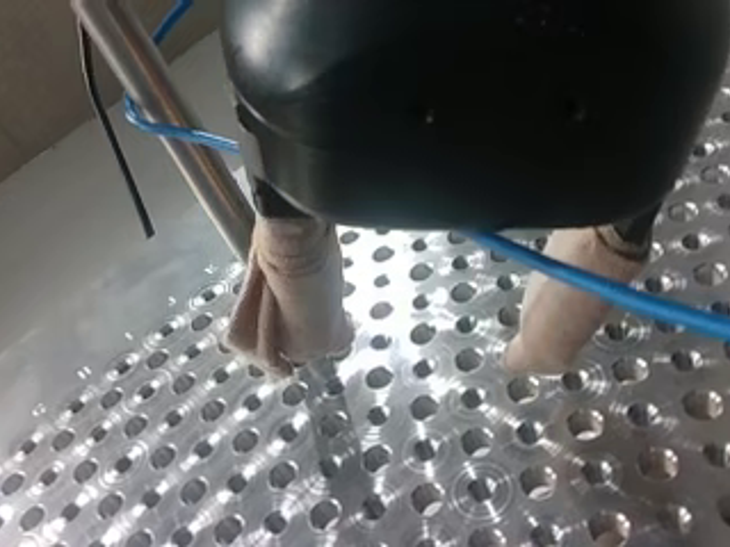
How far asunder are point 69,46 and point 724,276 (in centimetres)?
237.8

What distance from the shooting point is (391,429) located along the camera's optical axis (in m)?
0.192

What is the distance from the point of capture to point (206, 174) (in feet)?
0.622

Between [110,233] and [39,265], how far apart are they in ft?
0.610

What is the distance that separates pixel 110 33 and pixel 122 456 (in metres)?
0.129

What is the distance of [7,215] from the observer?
199.9 centimetres

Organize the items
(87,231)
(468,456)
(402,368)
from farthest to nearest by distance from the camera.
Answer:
(87,231) > (402,368) > (468,456)

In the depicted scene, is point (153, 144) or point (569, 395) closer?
point (569, 395)

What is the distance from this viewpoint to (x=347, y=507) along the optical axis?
7.08 inches

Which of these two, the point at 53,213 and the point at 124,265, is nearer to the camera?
the point at 124,265

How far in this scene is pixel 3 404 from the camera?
0.863 feet

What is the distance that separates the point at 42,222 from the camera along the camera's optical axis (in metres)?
1.892

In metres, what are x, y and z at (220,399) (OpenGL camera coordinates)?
(-0.047, -0.041, -0.225)

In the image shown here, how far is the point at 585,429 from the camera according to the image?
174 mm

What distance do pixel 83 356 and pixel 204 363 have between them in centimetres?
5.8

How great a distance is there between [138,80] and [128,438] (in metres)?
0.117

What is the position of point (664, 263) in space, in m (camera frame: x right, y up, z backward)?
(0.088, 0.003, -0.200)

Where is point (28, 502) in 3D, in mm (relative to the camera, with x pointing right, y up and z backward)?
(-106, -72, -222)

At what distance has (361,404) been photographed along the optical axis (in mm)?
203

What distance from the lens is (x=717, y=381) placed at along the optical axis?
0.551ft

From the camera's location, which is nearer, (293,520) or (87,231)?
(293,520)

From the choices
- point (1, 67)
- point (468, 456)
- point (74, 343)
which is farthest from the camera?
point (1, 67)

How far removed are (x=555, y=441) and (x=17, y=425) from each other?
0.189 m
